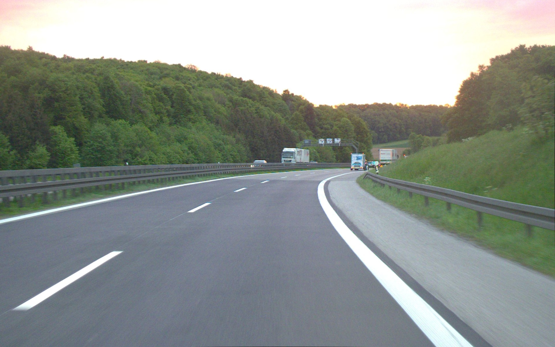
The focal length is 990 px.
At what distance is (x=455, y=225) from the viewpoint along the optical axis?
21867mm

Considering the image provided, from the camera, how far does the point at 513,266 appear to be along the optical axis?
1404cm

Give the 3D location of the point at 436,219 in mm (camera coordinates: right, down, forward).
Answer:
(4018, 1216, 24749)

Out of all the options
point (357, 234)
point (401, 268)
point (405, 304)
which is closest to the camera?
point (405, 304)

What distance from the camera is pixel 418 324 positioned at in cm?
918

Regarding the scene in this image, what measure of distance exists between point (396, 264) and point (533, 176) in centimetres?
1858

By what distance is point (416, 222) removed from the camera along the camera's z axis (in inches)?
951

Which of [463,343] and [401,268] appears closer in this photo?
[463,343]

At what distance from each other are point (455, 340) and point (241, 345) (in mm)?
1848

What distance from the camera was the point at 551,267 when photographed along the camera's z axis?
13.3m

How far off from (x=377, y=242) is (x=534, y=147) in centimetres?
1926

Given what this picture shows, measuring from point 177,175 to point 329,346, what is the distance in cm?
4826

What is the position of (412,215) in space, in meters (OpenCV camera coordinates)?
(3.66, 1.20, 26.44)

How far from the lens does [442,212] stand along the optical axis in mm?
25576

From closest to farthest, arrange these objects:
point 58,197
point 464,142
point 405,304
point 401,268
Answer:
point 405,304 < point 401,268 < point 58,197 < point 464,142

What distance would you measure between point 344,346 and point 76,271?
600cm

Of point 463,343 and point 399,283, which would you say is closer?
point 463,343

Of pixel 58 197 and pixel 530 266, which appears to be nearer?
pixel 530 266

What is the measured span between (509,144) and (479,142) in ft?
32.7

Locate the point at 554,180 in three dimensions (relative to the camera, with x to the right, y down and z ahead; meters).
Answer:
(8.03, 0.29, 28.50)

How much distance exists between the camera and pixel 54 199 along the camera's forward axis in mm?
32129

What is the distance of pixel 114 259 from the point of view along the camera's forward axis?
14756 mm

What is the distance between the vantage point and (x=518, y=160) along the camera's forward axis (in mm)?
35519
